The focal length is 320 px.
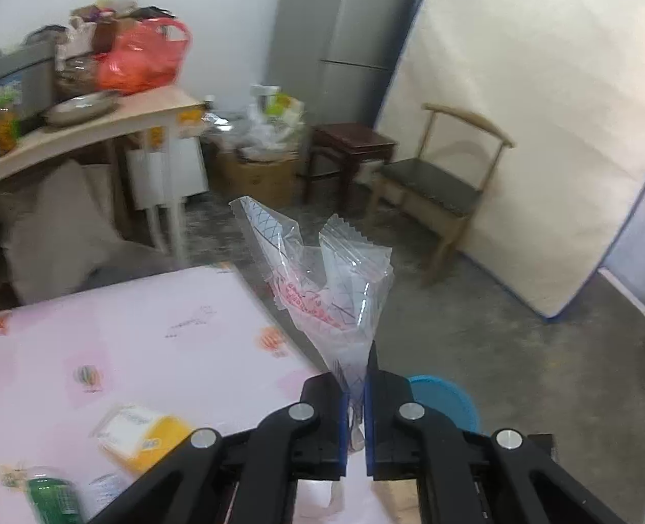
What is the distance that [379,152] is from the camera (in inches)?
53.56

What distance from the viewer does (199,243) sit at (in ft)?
4.282

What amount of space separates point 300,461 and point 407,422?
2.8 cm

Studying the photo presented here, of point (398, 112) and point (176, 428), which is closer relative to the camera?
point (176, 428)

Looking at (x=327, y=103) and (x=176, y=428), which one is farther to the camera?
(x=327, y=103)

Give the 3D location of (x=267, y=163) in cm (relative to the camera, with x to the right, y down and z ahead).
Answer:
(-26.1, -45.4, 140.0)

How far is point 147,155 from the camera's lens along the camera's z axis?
104.7 centimetres

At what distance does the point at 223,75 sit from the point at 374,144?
45.55 inches

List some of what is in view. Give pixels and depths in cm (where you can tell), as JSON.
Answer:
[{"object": "crumpled clear plastic wrapper", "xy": [328, 286]}, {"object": "pink worktop", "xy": [116, 348], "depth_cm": 38.4}]

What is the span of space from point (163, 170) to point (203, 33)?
919 mm

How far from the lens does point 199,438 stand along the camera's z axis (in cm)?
6.6

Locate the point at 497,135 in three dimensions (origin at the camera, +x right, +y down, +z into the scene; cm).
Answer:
(71.8, -54.7, 110.2)

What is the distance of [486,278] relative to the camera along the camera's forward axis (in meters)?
1.444

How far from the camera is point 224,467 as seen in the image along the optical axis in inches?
2.46

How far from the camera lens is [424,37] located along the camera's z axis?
4.449 ft

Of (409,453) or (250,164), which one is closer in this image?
(409,453)

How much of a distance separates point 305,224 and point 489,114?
3.487 feet

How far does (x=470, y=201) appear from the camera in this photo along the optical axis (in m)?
1.141
